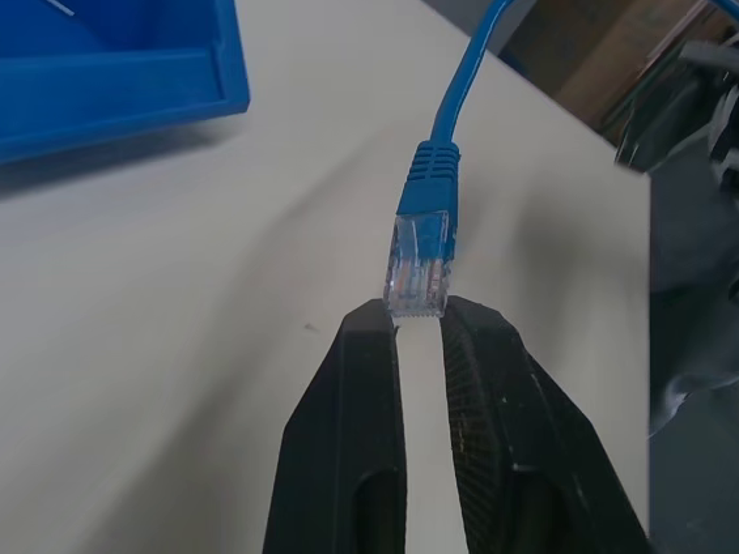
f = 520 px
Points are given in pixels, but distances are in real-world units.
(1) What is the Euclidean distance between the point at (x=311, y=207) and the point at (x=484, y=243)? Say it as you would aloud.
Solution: eleven centimetres
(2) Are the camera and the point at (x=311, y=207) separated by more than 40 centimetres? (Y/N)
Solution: N
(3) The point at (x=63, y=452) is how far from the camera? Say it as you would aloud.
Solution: fourteen centimetres
